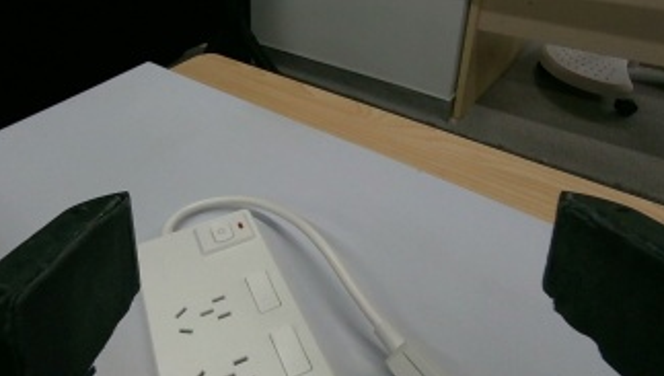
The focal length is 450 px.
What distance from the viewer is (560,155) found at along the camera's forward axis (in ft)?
4.632

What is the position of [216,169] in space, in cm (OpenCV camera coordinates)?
(-10.6, -1.7, 40.5)

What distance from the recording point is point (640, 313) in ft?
0.249

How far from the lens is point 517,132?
1510 mm

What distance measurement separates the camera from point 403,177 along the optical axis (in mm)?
390

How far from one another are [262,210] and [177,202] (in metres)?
0.074

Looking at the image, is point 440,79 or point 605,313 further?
point 440,79

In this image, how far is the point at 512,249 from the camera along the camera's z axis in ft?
1.078

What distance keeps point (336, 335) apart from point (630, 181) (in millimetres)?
1338

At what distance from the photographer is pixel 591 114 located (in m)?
1.584

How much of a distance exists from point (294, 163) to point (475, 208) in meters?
0.160

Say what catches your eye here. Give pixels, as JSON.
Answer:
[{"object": "floppy cord", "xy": [334, 266]}]

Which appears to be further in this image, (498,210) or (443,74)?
(443,74)

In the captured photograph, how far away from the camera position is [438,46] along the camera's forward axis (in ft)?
4.747

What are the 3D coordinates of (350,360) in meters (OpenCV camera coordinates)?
(0.010, 0.102, 0.266)

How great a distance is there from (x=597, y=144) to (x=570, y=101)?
0.870ft

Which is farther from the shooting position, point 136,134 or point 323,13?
point 323,13

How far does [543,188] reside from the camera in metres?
0.407
